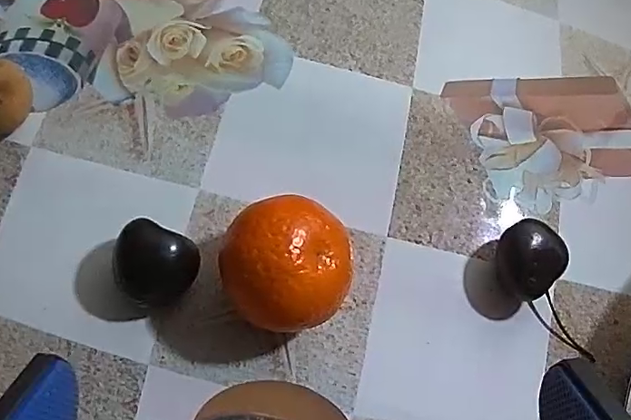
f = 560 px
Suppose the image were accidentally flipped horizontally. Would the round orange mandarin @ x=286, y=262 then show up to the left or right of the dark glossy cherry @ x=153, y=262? left
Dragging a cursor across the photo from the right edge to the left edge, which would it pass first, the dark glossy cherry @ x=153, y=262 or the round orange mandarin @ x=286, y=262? the round orange mandarin
